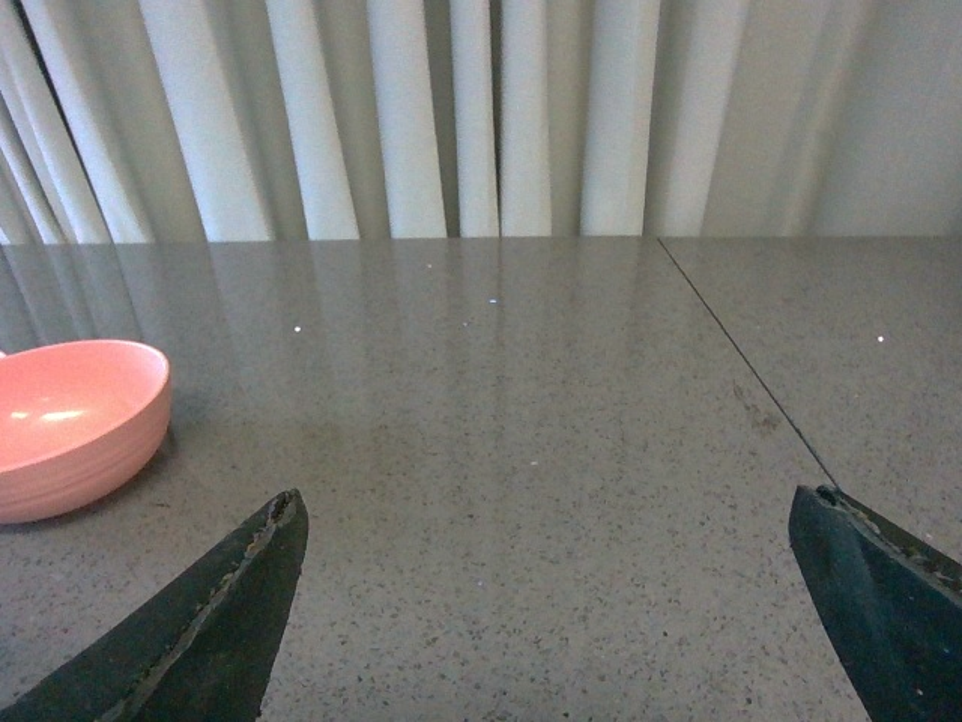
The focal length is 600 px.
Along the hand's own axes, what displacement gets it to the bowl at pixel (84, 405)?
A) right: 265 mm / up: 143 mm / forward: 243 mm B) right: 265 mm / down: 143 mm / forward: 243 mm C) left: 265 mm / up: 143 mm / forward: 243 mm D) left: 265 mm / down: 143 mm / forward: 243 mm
D
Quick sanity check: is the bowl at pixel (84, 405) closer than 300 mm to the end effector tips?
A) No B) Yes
A
